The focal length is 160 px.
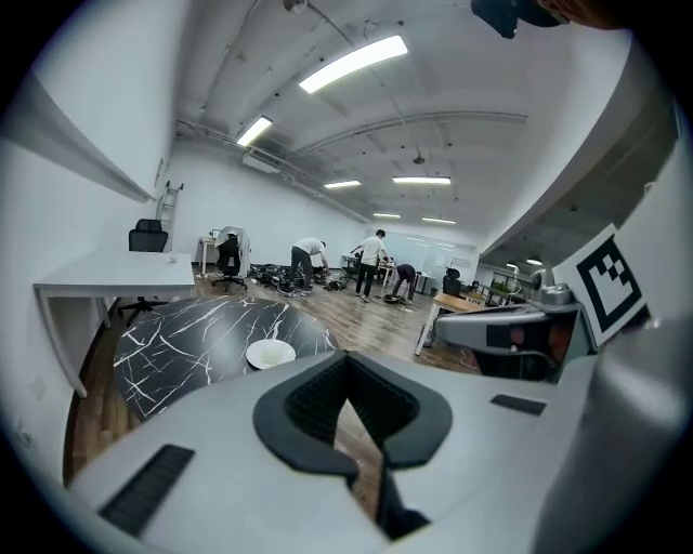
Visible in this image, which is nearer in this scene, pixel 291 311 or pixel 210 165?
pixel 291 311

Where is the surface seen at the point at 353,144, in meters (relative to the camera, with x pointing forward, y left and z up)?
(3.341, -0.213, 3.119)

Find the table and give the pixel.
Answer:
(174,345)

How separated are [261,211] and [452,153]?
5027mm

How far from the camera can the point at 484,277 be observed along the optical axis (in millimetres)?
4899

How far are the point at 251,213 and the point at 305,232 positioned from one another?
1.924 meters

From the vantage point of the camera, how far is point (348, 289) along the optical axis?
4.501m

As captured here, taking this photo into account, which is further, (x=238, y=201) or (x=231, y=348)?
(x=238, y=201)

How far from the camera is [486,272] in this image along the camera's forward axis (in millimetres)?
4873

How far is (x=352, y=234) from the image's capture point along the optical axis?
687.1cm

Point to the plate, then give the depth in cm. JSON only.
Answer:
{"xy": [271, 353], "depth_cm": 46.9}

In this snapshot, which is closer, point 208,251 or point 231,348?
point 231,348

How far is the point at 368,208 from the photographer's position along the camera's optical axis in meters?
6.841

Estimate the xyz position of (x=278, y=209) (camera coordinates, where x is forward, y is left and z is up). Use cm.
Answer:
(453.4, 198.0, 192.7)

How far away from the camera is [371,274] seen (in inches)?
150.63

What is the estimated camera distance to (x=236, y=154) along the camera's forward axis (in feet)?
10.462

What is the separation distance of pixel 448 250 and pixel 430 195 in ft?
7.185

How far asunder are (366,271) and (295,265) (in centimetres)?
166.6

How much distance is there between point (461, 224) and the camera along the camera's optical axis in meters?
5.399
